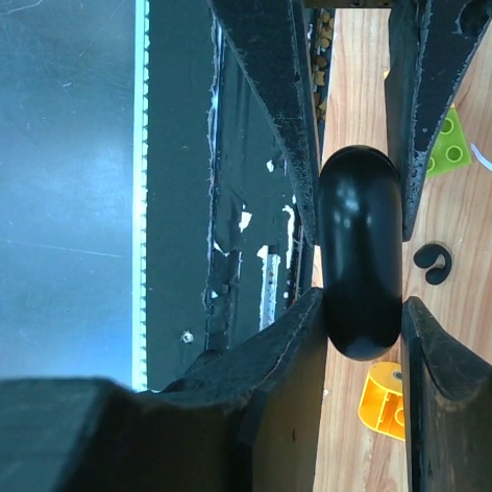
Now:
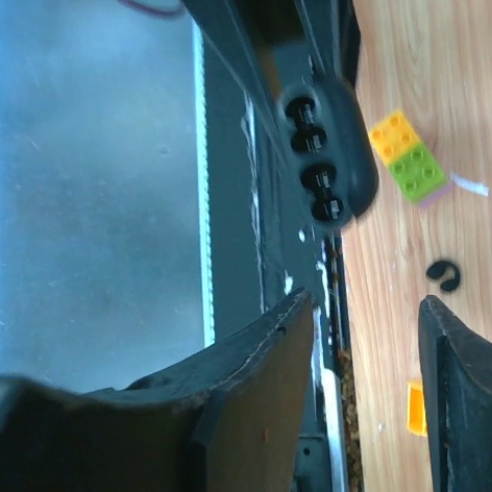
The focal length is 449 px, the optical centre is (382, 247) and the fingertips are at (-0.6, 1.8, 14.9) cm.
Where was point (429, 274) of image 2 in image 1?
[416, 260]
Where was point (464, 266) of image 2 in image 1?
[458, 257]
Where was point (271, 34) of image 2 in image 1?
out of view
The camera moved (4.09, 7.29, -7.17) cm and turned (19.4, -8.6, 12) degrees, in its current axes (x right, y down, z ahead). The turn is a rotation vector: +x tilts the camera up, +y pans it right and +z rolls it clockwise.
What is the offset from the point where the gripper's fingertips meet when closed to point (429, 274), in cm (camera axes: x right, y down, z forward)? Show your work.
Same point in image 1: (416, 260)
Lens distortion: small
Corrected for the turn = (416, 260) rotated by (-19.4, 8.6, -12) degrees = (509, 405)
Shift in y = 405 − 274 = 131 px
Pixels from centre = 405 − 247 = 158 px
Depth = (focal length × move down − pixels from centre × move ahead) ÷ shift = (449 × 7.29 − 158 × (-7.17)) ÷ 131 = (3273.21 − (-1132.86)) ÷ 131 = 4406.07 ÷ 131 = 33.6 cm
Right of the camera = (x − centre x) × depth ÷ focal length = (429 − 382) × 33.6 ÷ 449 = 3.5 cm
Down from the camera = (y − centre y) × depth ÷ focal length = (274 − 247) × 33.6 ÷ 449 = 2.0 cm
From the fingertips = (right, down, depth) − fingertips = (3.5, 2.0, 33.6) − (-0.6, 1.8, 14.9) = (4.1, 0.2, 18.7) cm
Between the fingers? no
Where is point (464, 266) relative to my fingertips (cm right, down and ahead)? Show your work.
Same point in image 1: (458, 257)
Lens distortion: small
Corrected for the turn = (458, 257) rotated by (-19.4, 8.6, -12) degrees = (555, 393)
Shift in y = 393 − 266 = 127 px
Pixels from centre = 393 − 247 = 146 px
Depth = (focal length × move down − pixels from centre × move ahead) ÷ shift = (449 × 7.29 − 146 × (-7.17)) ÷ 127 = (3273.21 − (-1046.82)) ÷ 127 = 4320.03 ÷ 127 = 34.0 cm
Right of the camera = (x − centre x) × depth ÷ focal length = (464 − 382) × 34.0 ÷ 449 = 6.2 cm
Down from the camera = (y − centre y) × depth ÷ focal length = (266 − 247) × 34.0 ÷ 449 = 1.4 cm
From the fingertips = (right, down, depth) − fingertips = (6.2, 1.4, 34.0) − (-0.6, 1.8, 14.9) = (6.8, -0.4, 19.1) cm
Between the fingers? no
